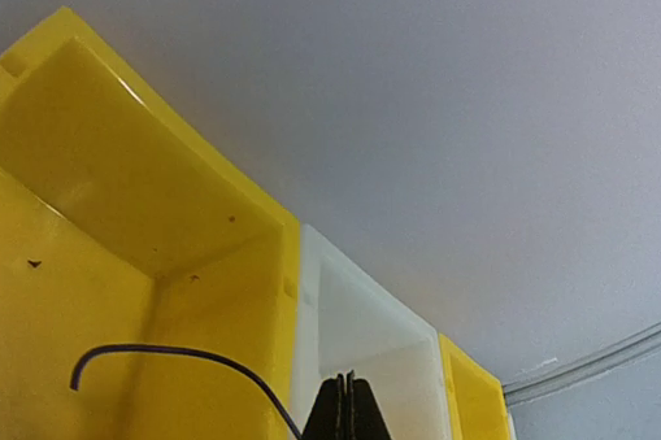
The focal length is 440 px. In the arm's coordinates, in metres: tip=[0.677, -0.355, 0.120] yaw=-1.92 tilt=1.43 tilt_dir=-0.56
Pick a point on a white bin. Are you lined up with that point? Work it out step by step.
White bin: at (352, 326)
Going straight down, the gripper lands at: (193, 426)
Offset right in the image ≈ 0.076 m
Offset up in the image ≈ 0.074 m
Image right, in the arm's axes = (cos(yaw), sin(yaw)) = (cos(-1.92), sin(-1.92)) = (-0.342, -0.940)
Image up, in the arm's axes = (-sin(yaw), cos(yaw)) = (0.940, -0.342)
Move = offset right * image right + offset up * image up = 0.076 * (-0.342, -0.940) + 0.074 * (0.940, -0.342) = (0.044, -0.097) m
New position = tip + move = (0.677, -0.355) + (0.044, -0.097) = (0.721, -0.452) m
Distance to move = sqrt(0.044^2 + (-0.097)^2) = 0.107 m
Lined up (within 0.02 m)? 0.107 >= 0.02, so no
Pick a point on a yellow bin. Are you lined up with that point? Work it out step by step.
Yellow bin: at (83, 225)
Going straight down, the gripper lands at: (193, 426)
Offset right in the image ≈ -0.049 m
Offset up in the image ≈ 0.067 m
Image right, in the arm's axes = (cos(yaw), sin(yaw)) = (cos(-1.92), sin(-1.92)) = (-0.342, -0.940)
Image up, in the arm's axes = (-sin(yaw), cos(yaw)) = (0.940, -0.342)
Move = offset right * image right + offset up * image up = -0.049 * (-0.342, -0.940) + 0.067 * (0.940, -0.342) = (0.080, 0.023) m
New position = tip + move = (0.677, -0.355) + (0.080, 0.023) = (0.757, -0.332) m
Distance to move = sqrt(0.080^2 + 0.023^2) = 0.083 m
Lined up (within 0.02 m)? 0.083 >= 0.02, so no
